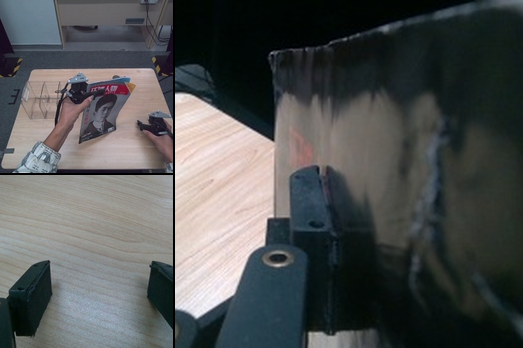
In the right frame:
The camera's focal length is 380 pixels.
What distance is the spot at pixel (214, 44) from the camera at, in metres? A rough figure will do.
1.53 m
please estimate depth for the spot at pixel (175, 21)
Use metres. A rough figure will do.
1.37 m
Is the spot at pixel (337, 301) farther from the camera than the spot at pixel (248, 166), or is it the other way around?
The spot at pixel (248, 166)
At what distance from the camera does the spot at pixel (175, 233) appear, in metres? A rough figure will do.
0.37 m
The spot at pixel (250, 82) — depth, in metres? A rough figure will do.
1.54 m
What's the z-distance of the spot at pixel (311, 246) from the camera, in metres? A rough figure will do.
0.08 m
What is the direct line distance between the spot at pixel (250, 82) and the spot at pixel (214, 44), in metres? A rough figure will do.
0.23 m
